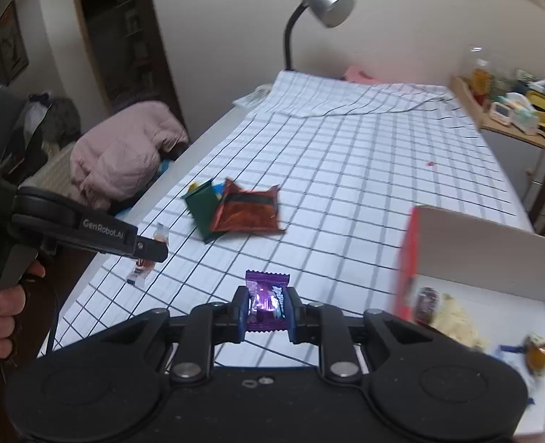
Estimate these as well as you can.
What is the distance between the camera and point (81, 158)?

About 887 mm

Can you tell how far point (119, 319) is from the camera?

About 317 mm

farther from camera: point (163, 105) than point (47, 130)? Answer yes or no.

No

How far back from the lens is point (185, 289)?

About 347 mm

